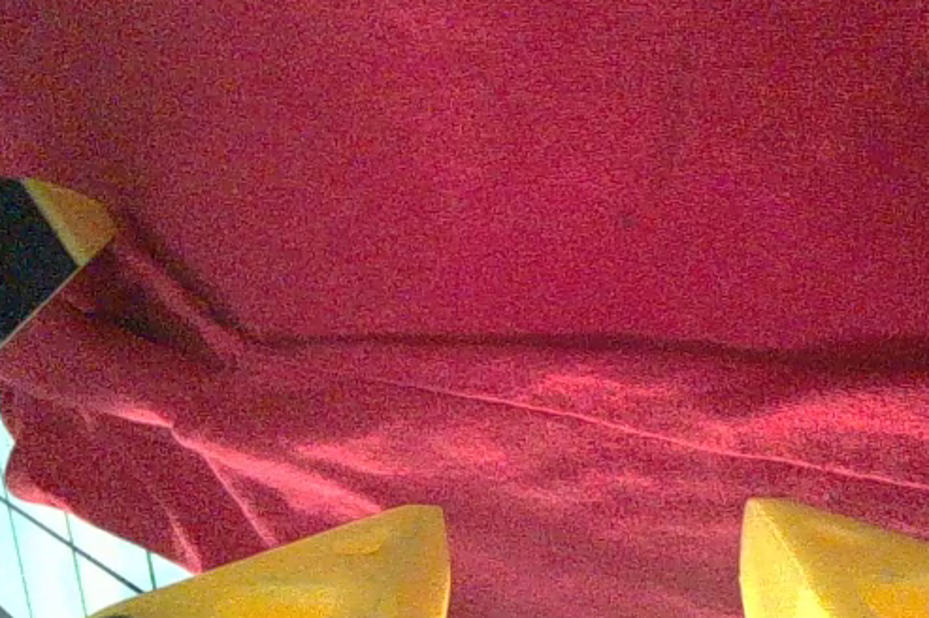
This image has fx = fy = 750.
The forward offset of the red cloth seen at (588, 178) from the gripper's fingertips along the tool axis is 4 inches.
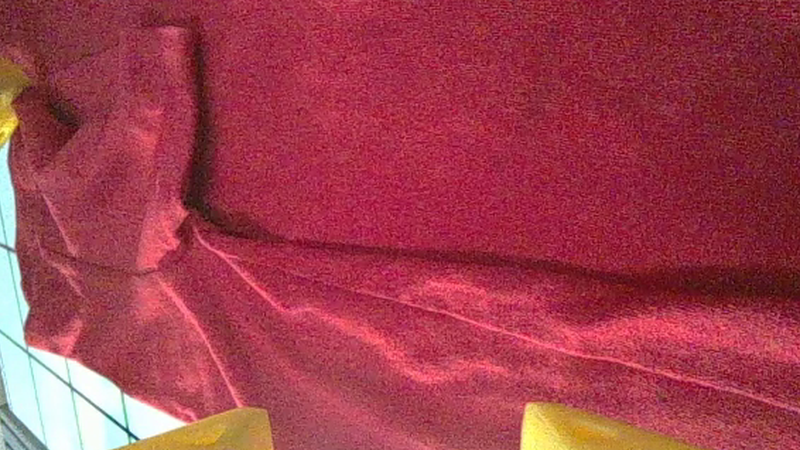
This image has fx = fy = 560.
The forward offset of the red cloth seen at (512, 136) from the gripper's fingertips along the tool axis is 3 inches.
